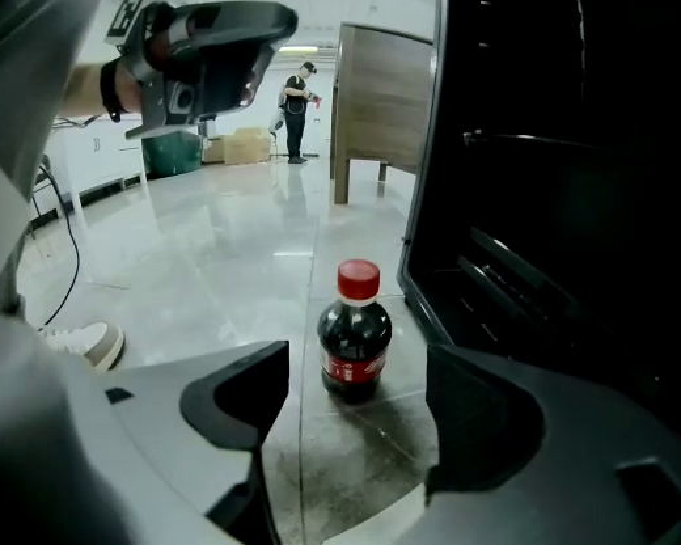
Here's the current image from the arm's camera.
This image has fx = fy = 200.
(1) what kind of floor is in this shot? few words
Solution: Shiny, light grey floor
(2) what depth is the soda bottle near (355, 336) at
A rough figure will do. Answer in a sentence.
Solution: The z-distance from the camera to the soda bottle near (355, 336) is 141 millimeters.
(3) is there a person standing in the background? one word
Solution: Yes
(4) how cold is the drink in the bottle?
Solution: Can't tell the drink's temperature from a photo.
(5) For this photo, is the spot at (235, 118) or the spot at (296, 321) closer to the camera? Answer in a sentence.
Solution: Looking at the spot at (235, 118) and the spot at (296, 321), what sits nearer the lens is the spot at (296, 321).
